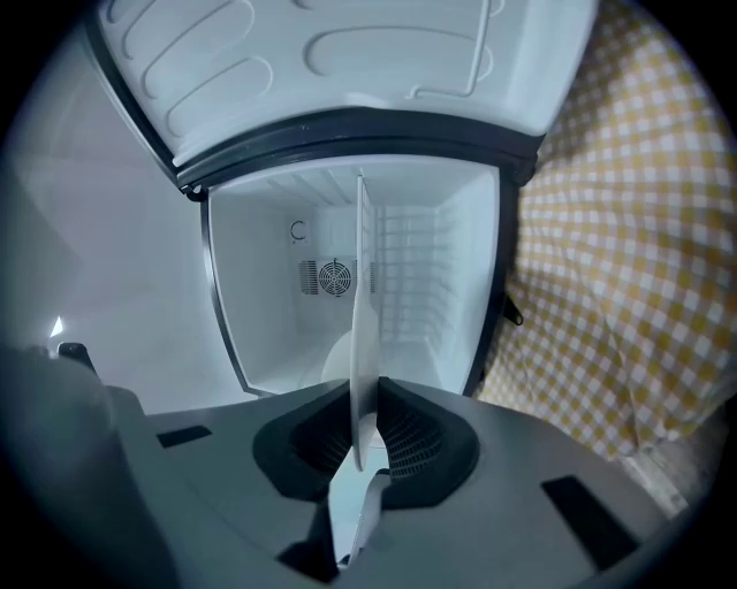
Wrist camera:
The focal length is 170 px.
Guess how far the surface at (369, 138) is from the lens.
137 millimeters
Guess how far the surface at (453, 304) is from the lens.
314 millimeters
Guess how far the surface at (519, 276) is from the lens.
193 millimeters
Guess how far the surface at (276, 282) is from the lens.
396 millimeters
Guess how far the surface at (351, 155) is from the lens.
170 millimeters
Guess how far the surface at (236, 262) is from the lens.
274 millimeters
What's the camera's distance to the surface at (282, 167)?
179 millimeters
